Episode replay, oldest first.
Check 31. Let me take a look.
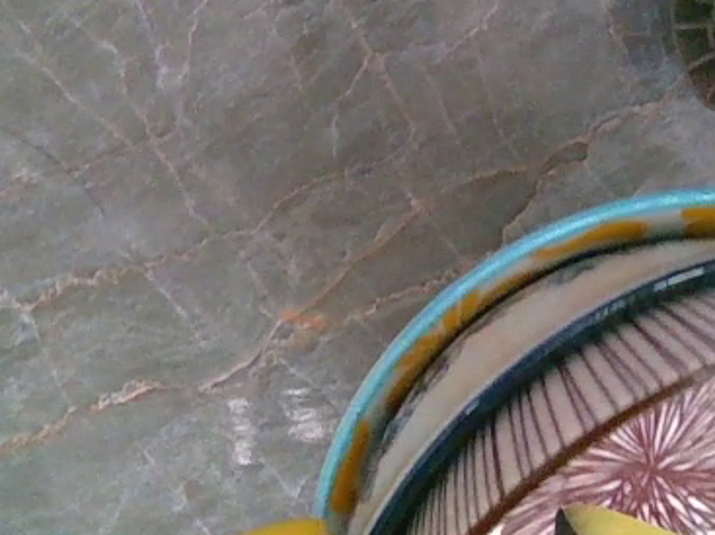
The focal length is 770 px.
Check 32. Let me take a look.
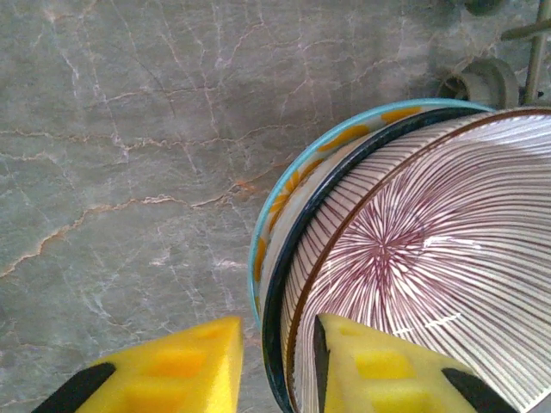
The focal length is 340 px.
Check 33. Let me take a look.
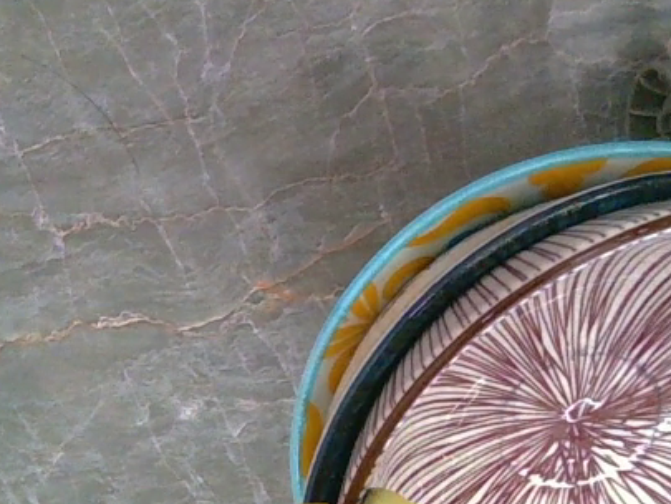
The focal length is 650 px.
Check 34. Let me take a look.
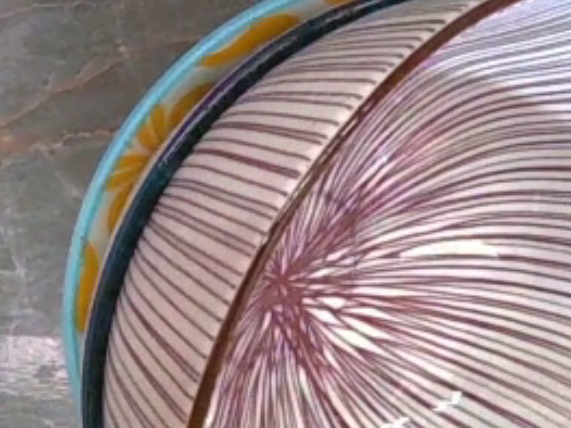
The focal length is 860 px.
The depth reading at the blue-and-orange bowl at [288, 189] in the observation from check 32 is 110 mm.
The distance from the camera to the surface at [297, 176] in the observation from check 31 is 157 mm.
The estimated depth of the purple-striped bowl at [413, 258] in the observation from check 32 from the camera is 142 mm.
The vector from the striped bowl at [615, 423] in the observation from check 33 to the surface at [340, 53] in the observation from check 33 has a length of 103 mm.
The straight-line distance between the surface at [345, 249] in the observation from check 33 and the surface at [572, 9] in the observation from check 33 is 77 mm.
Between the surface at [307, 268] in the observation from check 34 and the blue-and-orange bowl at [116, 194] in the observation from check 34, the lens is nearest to the blue-and-orange bowl at [116, 194] in the observation from check 34.
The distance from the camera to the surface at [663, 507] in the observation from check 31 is 133 mm.
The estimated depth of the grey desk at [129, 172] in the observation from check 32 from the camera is 158 mm.
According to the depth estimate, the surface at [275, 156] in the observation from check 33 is 162 mm from the camera.
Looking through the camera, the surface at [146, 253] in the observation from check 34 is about 105 mm away.
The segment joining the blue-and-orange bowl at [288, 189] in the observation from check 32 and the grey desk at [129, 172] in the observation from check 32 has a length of 87 mm.
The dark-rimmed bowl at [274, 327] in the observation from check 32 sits 96 mm from the camera.
